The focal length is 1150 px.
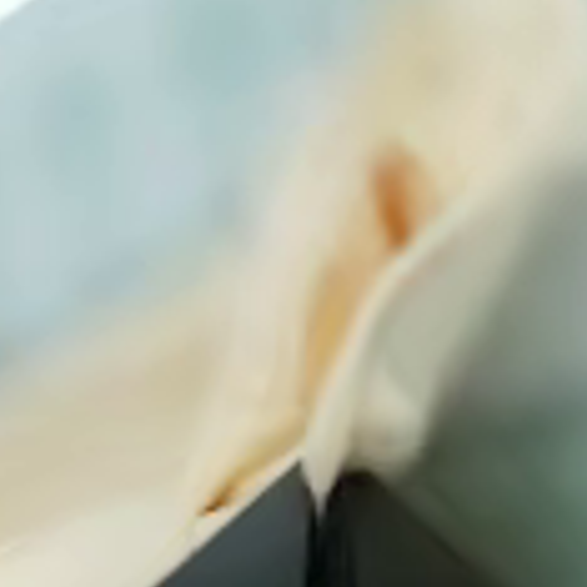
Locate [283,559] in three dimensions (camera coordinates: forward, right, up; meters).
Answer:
(0.152, -0.001, -0.035)

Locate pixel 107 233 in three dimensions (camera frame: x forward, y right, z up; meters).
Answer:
(0.445, -0.072, 0.023)

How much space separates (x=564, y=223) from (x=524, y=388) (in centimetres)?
5.1

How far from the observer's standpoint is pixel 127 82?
0.444 metres

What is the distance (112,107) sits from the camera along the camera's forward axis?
0.449 m

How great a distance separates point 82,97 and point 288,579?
343 millimetres

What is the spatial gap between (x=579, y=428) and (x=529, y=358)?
0.083 ft

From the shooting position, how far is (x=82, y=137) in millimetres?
458

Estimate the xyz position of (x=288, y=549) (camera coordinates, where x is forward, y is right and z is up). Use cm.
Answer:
(15.5, -0.1, -3.4)

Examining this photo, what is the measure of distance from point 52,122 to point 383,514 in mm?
337

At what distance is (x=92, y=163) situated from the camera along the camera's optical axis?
45.4cm

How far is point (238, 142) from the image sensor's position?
412mm

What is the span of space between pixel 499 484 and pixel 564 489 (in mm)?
21

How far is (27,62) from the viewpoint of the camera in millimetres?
479

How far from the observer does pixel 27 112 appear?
47.8cm

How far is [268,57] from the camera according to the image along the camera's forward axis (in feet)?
1.335

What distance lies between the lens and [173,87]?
43.1 cm
